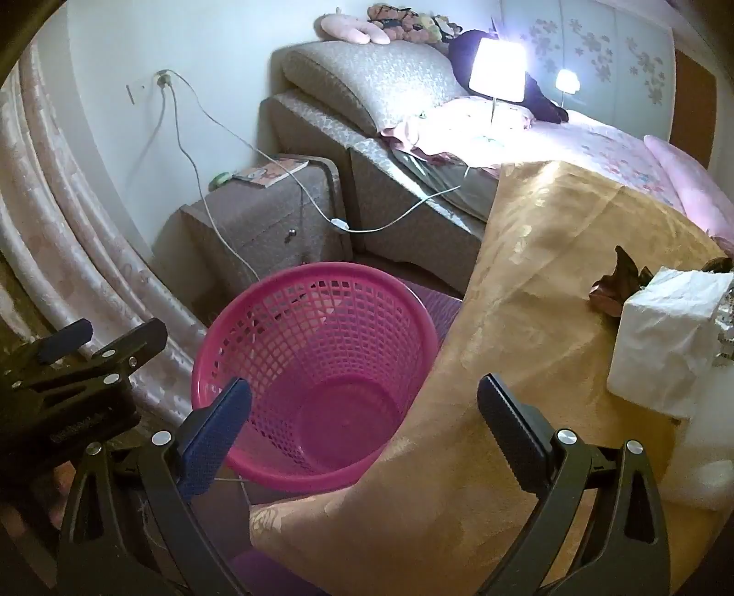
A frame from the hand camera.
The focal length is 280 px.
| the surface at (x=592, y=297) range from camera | 13 centimeters |
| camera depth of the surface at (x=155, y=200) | 73 centimeters |
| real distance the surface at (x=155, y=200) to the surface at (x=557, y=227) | 107 centimeters |
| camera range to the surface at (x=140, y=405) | 42 centimeters |
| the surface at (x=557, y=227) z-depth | 18 centimeters |
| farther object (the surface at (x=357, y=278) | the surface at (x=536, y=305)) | The surface at (x=357, y=278) |
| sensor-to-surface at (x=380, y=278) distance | 26 centimeters |
